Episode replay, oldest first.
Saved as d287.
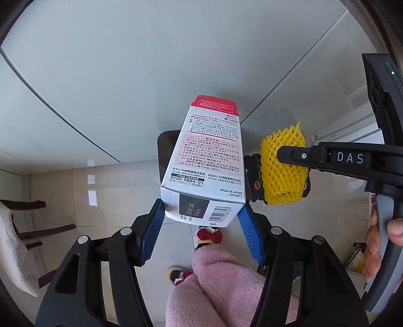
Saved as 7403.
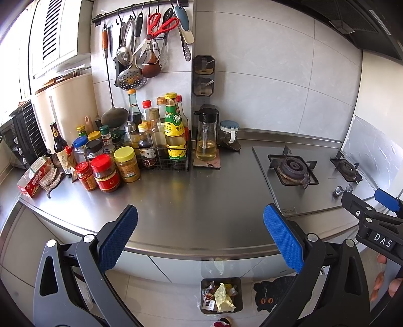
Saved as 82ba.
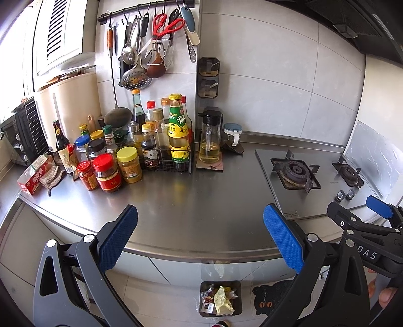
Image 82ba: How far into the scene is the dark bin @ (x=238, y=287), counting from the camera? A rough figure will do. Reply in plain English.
From where the picture was taken, the dark bin @ (x=238, y=287) is about 56 cm away.
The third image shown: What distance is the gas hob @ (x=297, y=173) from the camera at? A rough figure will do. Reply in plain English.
The camera sees the gas hob @ (x=297, y=173) at a depth of 53 cm.
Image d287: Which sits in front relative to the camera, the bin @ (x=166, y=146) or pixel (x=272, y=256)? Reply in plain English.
When the bin @ (x=166, y=146) and pixel (x=272, y=256) are compared by distance to the camera, the closer is pixel (x=272, y=256).
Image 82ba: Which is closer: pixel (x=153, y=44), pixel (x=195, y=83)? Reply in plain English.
Looking at pixel (x=153, y=44) and pixel (x=195, y=83), what sits nearer the lens is pixel (x=153, y=44).
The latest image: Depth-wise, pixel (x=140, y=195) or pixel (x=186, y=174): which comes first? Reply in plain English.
Between pixel (x=140, y=195) and pixel (x=186, y=174), the lens is nearest to pixel (x=140, y=195).
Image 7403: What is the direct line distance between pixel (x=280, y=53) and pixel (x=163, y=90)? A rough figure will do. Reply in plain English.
The vector from pixel (x=280, y=53) to pixel (x=163, y=90) has a length of 56 cm.
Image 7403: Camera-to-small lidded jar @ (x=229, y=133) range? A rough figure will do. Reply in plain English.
The small lidded jar @ (x=229, y=133) has a depth from the camera of 64 cm.
